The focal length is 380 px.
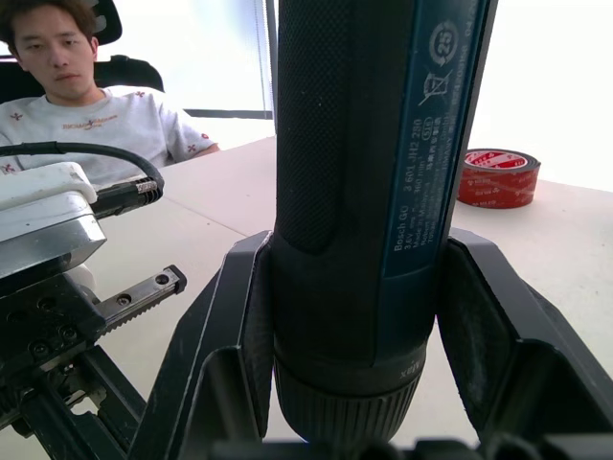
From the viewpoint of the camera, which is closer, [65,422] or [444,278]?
[444,278]

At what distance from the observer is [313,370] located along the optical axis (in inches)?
3.19

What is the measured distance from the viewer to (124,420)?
11.9cm

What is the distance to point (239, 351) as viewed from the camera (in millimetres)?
60

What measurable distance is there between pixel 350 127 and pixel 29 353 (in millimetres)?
120

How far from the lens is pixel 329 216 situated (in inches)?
2.61

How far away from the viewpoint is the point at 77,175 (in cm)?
9.8

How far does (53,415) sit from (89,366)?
0.016 meters

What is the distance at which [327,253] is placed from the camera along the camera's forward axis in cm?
6.9

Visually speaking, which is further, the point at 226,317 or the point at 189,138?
the point at 189,138

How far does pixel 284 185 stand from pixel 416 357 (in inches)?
1.86

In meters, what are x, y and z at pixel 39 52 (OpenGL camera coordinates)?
(-0.595, 0.388, -0.827)

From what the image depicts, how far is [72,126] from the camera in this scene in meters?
0.931

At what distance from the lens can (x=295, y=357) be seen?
0.083 metres

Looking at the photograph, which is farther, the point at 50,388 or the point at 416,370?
the point at 50,388

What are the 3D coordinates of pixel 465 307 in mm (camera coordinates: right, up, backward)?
(30, -15, -70)

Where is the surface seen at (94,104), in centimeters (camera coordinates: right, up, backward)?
(-54.9, 31.5, -96.2)

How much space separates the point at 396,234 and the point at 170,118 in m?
1.108

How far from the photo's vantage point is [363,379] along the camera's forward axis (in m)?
0.079

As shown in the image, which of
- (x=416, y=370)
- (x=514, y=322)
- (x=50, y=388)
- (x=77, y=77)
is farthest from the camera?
(x=77, y=77)

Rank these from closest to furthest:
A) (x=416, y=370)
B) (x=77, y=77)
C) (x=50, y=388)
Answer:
(x=416, y=370)
(x=50, y=388)
(x=77, y=77)

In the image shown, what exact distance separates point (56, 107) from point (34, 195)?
104.0cm
